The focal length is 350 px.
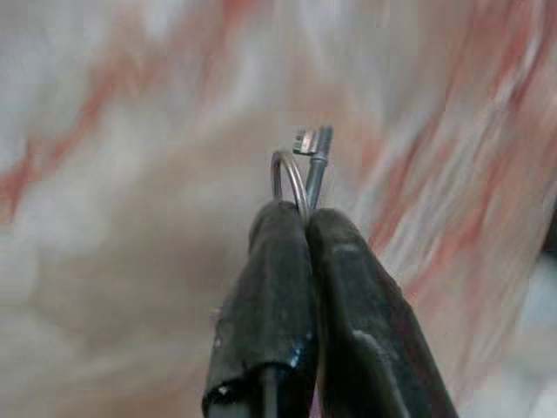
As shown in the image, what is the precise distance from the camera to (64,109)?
0.126 meters

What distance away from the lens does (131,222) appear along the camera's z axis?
15.4 centimetres

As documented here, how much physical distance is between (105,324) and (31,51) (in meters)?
0.118

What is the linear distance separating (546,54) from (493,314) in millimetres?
347

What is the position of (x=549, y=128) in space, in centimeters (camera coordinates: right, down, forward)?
(27.4, -7.5, 34.9)

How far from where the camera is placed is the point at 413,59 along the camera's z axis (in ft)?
0.693

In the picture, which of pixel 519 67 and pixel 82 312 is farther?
pixel 519 67

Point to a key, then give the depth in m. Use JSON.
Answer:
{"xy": [317, 177], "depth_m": 0.119}

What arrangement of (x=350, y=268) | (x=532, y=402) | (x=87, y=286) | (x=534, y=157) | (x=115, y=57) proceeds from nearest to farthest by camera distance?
1. (x=350, y=268)
2. (x=115, y=57)
3. (x=87, y=286)
4. (x=534, y=157)
5. (x=532, y=402)

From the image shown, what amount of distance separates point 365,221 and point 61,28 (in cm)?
19.8

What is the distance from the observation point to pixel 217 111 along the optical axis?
0.516 ft

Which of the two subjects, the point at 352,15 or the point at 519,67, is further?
the point at 519,67

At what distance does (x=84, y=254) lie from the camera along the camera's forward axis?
5.86 inches

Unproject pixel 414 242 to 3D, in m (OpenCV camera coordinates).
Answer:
(0.116, 0.032, 0.293)

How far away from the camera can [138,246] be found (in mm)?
159

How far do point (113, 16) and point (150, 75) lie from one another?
0.073 feet

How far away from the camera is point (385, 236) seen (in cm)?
26.6

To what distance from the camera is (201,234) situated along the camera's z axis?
0.174m
